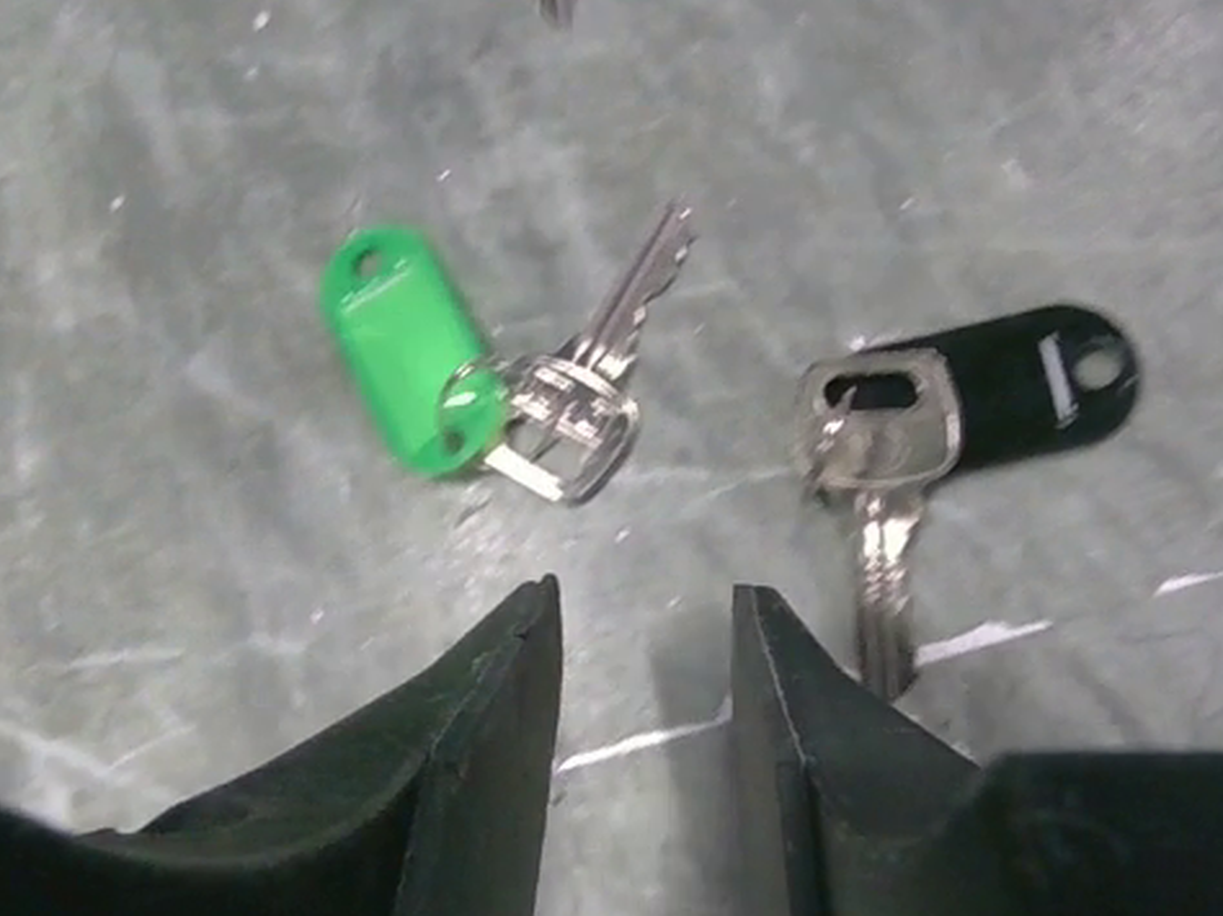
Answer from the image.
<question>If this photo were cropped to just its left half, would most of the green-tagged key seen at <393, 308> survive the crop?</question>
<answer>Yes</answer>
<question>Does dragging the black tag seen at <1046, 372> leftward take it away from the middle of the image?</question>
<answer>No</answer>
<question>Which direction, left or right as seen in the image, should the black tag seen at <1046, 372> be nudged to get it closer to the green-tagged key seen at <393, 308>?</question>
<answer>Left</answer>
